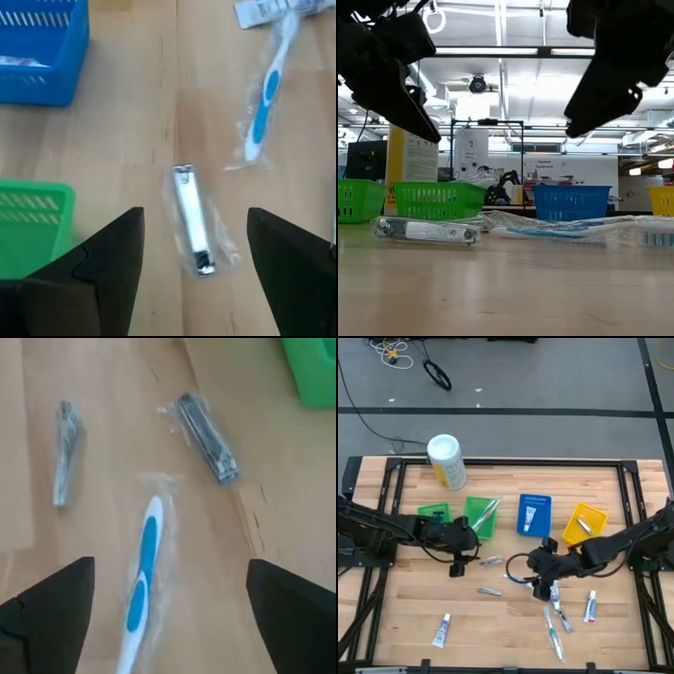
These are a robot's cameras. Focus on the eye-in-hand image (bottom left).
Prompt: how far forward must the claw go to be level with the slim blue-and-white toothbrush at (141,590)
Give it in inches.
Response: 2.9 inches

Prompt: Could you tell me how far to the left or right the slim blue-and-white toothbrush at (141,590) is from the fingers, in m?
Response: 0.014 metres left

